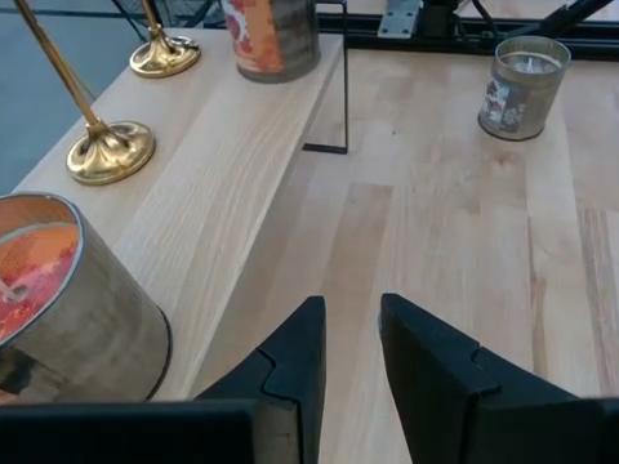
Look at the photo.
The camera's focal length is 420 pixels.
I'm wondering how far the spot at [12, 173] is from the spot at [286, 203].
[1] 191.9 centimetres
[2] 96.0 centimetres
[1]
Give me the direct distance from the spot at [284, 138] to the spot at [359, 120].
[1] 15.9 centimetres
[2] 26.5 centimetres
[2]
Measure the spot at [156, 288] to the spot at [219, 85], straight line.
[1] 41.8 centimetres
[2] 20.1 centimetres
[2]
How far into the scene is the spot at [12, 173], counting from the camera?
[1] 186.0 centimetres
[2] 124.7 centimetres
[3] 277.3 centimetres
[4] 83.7 centimetres
[1]
